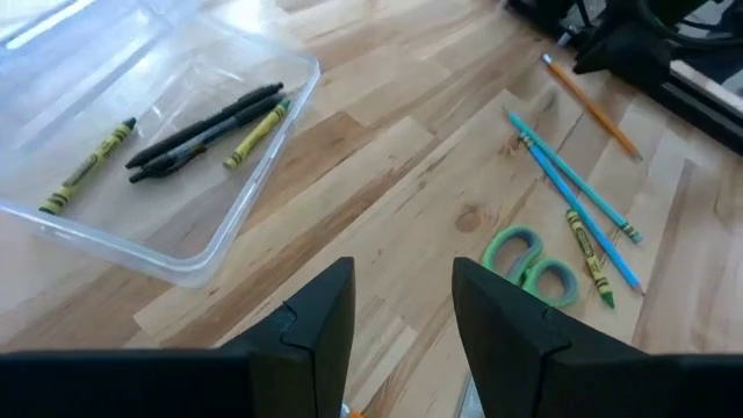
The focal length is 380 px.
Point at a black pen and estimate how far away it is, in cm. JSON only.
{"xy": [264, 92], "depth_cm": 31.8}
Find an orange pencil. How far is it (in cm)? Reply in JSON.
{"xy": [558, 71], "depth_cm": 49.8}
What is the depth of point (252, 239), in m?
0.26
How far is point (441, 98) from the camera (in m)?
0.40
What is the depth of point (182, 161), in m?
0.27
